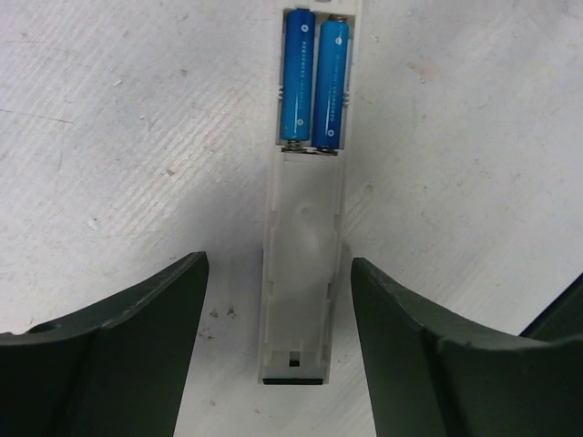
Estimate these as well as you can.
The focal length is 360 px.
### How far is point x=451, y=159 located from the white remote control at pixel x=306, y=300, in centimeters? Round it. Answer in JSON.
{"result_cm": 9}

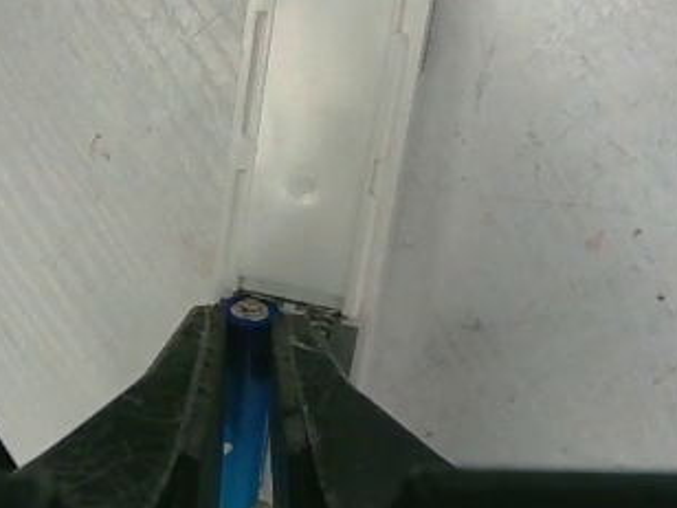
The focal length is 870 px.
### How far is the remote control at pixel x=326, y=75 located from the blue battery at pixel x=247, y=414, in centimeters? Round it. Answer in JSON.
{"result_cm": 6}

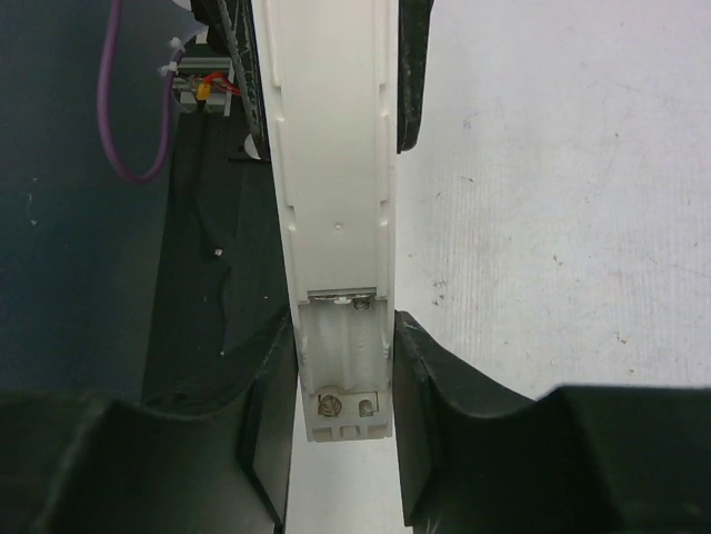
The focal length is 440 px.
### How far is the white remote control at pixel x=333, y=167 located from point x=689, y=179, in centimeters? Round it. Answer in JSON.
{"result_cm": 40}

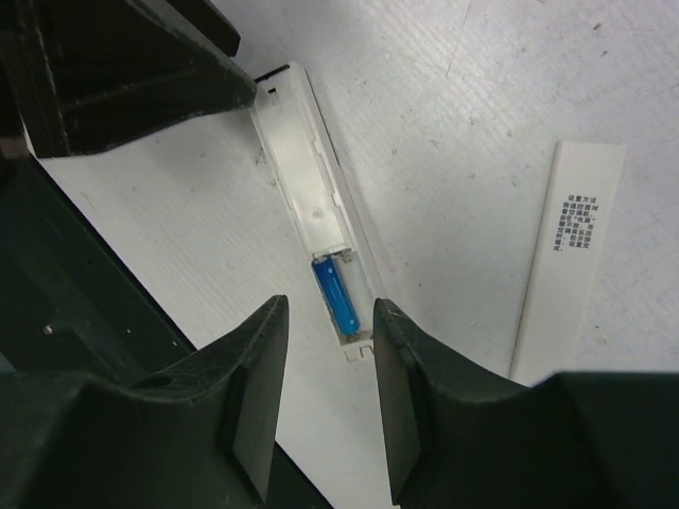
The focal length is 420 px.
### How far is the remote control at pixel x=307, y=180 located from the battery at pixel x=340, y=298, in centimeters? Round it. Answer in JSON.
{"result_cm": 6}

